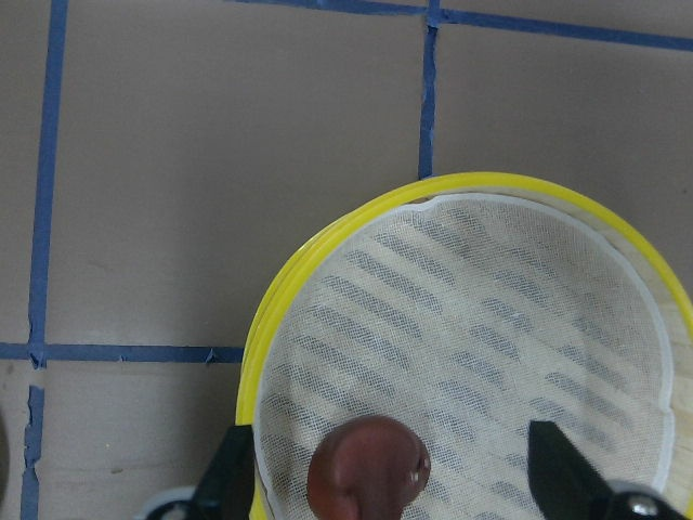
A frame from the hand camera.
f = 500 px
range to the spot at (257, 376) (cm): 23.6
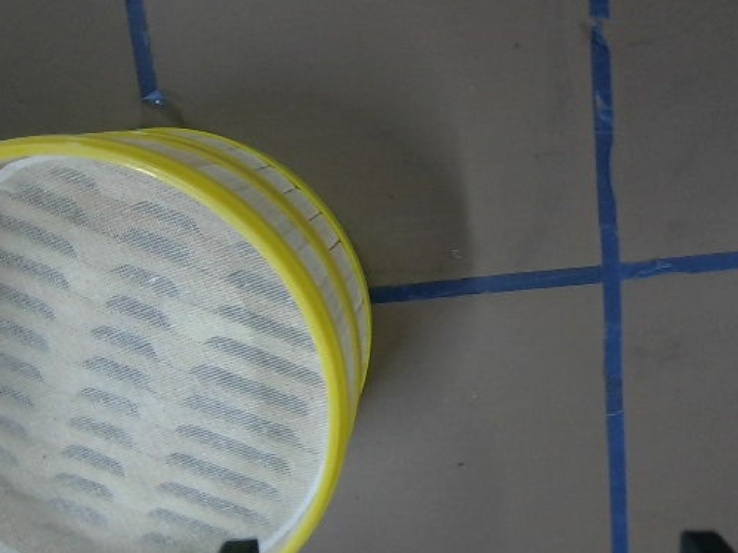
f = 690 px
range to the spot at (445, 73) (cm): 36.7
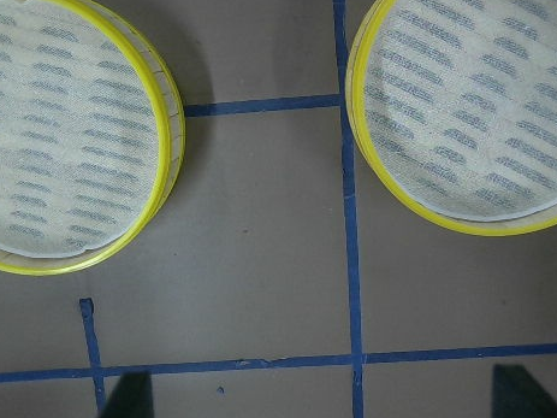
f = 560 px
range to the spot at (489, 417) (cm): 53.6
